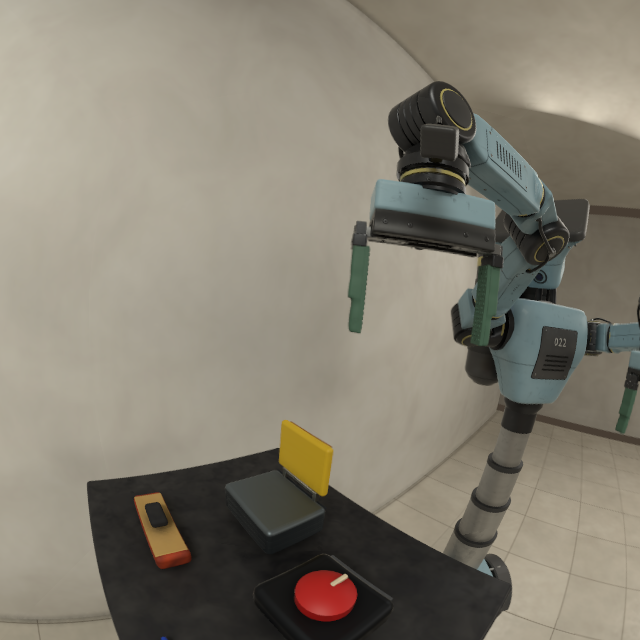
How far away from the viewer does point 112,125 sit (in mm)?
519

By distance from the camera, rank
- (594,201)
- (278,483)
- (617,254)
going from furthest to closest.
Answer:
1. (617,254)
2. (594,201)
3. (278,483)

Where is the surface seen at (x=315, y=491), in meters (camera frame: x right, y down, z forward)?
(-0.007, 0.266, 0.404)

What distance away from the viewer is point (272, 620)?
0.653ft

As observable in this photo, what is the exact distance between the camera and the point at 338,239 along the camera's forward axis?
1.105m

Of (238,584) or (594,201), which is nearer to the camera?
(238,584)

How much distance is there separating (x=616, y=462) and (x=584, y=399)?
1.327m

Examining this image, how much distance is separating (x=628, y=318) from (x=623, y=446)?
171.0cm

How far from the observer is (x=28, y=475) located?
44.7 cm

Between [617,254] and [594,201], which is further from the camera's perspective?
[617,254]

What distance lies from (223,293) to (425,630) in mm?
888

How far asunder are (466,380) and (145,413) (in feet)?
7.975

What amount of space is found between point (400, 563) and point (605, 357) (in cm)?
450.5

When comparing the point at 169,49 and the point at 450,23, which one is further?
the point at 450,23

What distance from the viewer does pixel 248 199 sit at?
836 mm

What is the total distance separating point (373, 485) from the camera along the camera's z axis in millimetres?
1558

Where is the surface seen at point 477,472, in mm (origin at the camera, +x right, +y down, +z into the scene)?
(1376, 1332, 2079)

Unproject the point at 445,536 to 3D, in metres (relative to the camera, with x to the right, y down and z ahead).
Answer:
(0.771, 1.331, 1.352)

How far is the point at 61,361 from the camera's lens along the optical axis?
53.6cm

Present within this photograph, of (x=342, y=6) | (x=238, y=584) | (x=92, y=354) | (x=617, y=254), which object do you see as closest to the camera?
(x=238, y=584)

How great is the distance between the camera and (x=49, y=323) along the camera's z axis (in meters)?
0.508

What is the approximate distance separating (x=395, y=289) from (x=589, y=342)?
0.926m

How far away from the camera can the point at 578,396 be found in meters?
2.968
